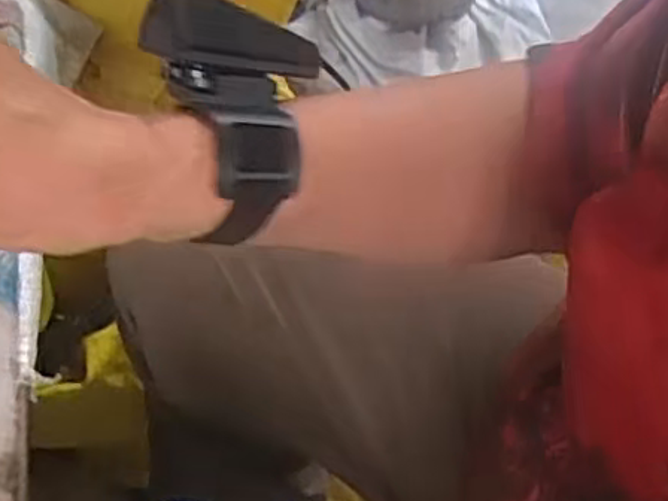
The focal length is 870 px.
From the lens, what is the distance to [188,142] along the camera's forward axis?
0.322 metres

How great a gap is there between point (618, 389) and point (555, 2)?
959 millimetres

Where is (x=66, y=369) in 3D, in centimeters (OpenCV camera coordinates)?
(-21.7, 9.6, 74.8)

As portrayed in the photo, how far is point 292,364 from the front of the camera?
50.4 centimetres

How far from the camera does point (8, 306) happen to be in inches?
16.65

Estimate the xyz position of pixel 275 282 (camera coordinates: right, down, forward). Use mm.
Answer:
(-31, 17, 488)

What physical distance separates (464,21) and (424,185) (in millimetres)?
565

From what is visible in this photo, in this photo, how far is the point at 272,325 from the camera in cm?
50.0

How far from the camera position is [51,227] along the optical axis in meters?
0.295

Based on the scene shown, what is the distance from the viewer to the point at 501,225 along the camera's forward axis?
38.7 centimetres

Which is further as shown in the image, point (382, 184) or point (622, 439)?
point (382, 184)

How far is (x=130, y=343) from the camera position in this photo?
1.852 ft

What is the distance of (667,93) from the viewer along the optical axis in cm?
24.5

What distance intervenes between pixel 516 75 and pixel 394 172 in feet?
0.240

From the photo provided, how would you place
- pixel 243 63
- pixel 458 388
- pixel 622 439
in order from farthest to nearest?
pixel 458 388
pixel 243 63
pixel 622 439

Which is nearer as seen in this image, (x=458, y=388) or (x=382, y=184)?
(x=382, y=184)

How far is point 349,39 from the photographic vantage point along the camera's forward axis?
887 millimetres

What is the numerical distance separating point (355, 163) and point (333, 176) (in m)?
0.011

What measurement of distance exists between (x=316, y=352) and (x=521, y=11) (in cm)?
59.0

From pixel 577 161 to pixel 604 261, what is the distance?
110mm

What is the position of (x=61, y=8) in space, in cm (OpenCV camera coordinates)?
(-19.5, -17.7, 64.8)

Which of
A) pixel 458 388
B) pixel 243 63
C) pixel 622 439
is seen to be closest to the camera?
pixel 622 439
